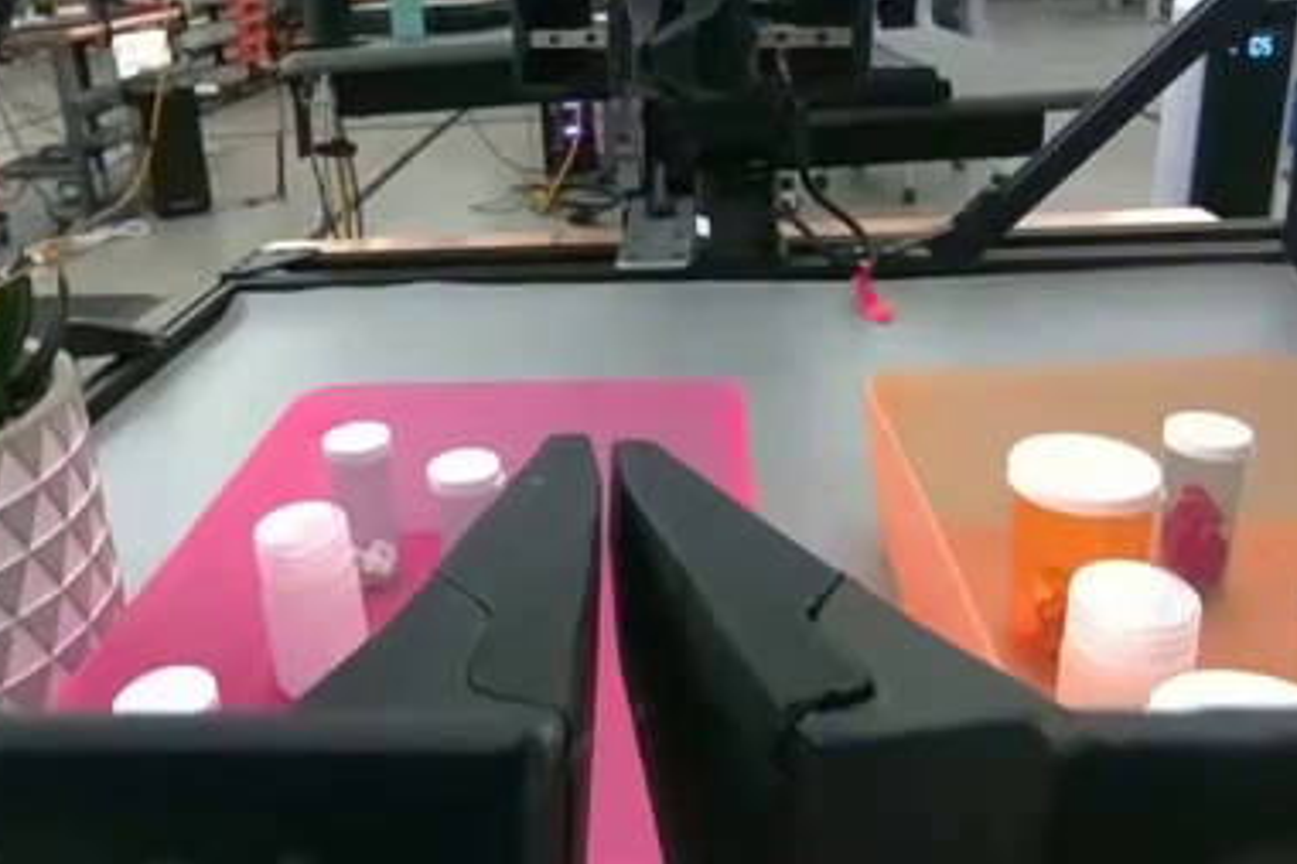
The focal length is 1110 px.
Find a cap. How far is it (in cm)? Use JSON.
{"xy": [1083, 472], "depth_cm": 36.0}
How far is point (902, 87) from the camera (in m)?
0.93
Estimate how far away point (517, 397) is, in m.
0.49
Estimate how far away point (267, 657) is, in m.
0.37
